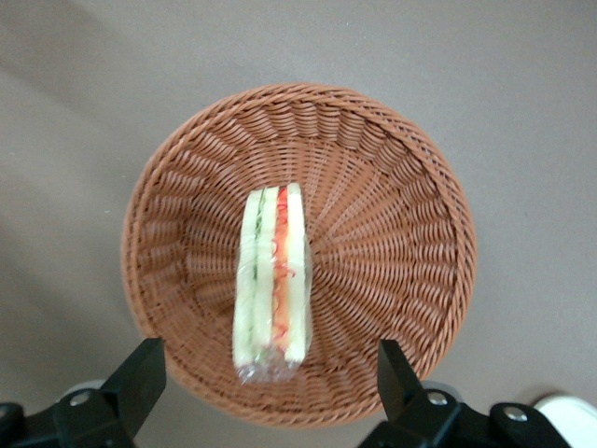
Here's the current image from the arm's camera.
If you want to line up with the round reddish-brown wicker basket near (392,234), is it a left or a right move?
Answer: right
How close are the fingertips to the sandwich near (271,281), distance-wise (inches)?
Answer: 3.6 inches
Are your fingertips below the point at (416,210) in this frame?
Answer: yes
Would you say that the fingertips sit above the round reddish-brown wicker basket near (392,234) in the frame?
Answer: no
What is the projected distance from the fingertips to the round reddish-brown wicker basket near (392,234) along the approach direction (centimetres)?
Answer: 17.2 centimetres
